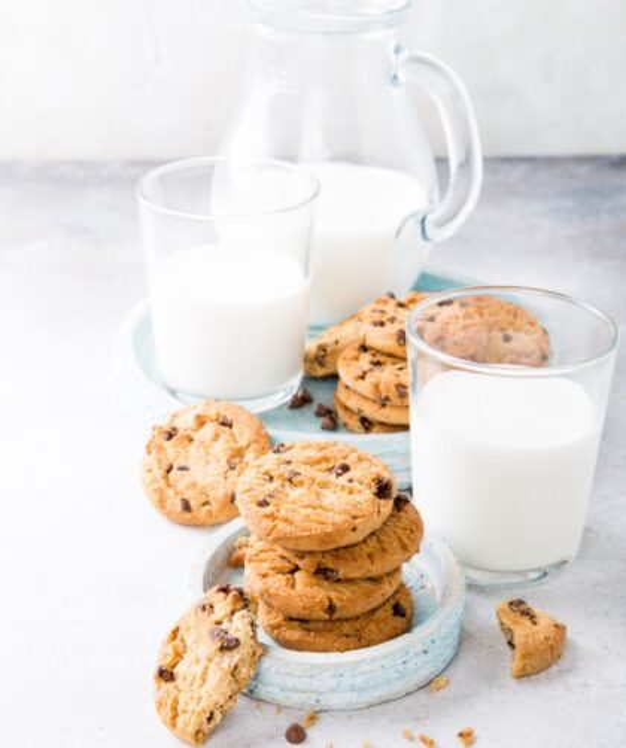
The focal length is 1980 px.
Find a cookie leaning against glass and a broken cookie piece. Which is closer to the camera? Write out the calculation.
Cookie leaning against glass: at (201, 461), depth ≈ 87.0 cm
Broken cookie piece: at (529, 636), depth ≈ 76.4 cm
Depths: 76.4 < 87.0
Closer to the camera: broken cookie piece
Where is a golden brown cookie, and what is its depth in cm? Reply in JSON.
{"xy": [368, 549], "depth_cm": 74.5}
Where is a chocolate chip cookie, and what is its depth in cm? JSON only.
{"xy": [315, 495], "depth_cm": 74.8}
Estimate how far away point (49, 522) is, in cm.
86.4
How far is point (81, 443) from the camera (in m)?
0.931
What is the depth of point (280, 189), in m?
0.952
